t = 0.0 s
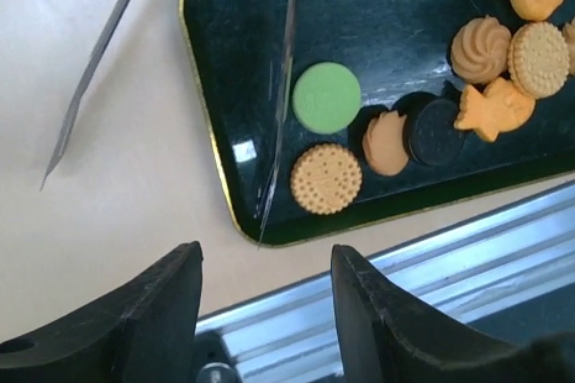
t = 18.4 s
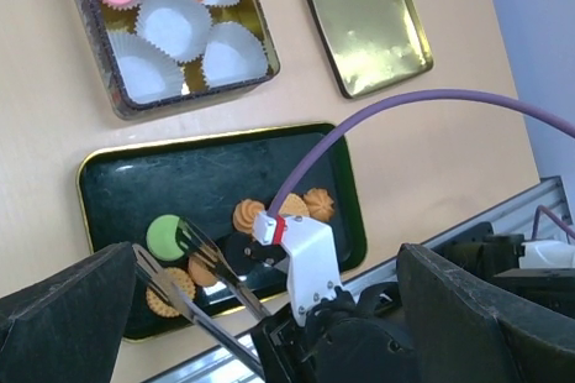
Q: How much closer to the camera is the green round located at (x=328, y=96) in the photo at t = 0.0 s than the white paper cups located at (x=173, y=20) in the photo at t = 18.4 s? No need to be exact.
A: 0.18 m
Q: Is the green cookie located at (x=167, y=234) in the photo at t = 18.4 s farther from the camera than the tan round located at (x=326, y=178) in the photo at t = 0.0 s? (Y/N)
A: Y
